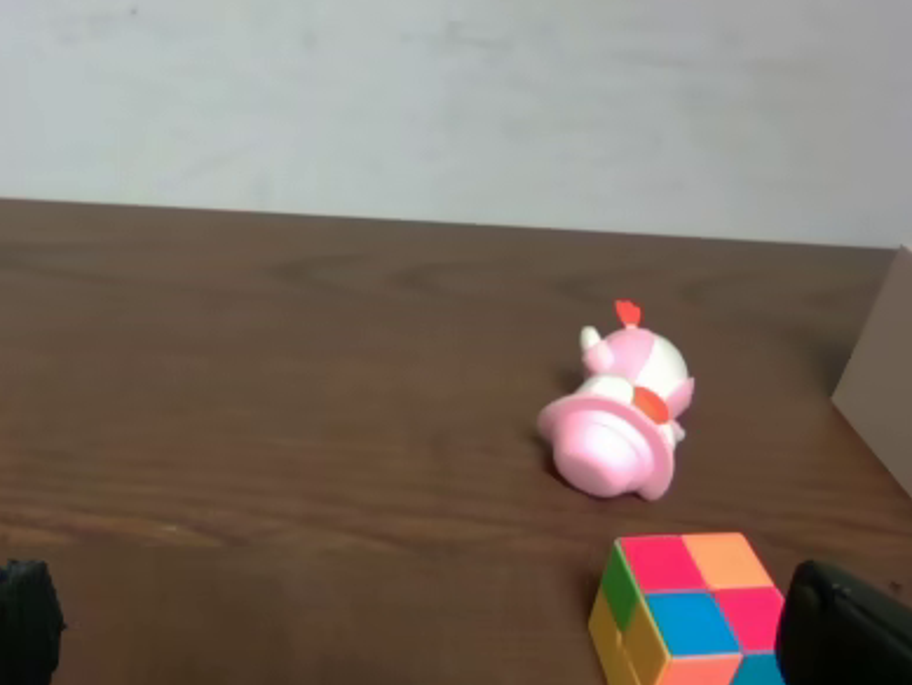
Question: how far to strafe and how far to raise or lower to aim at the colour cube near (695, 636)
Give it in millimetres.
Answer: 91 mm to the right; 118 mm down

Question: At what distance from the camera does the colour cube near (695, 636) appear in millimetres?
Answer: 238 mm

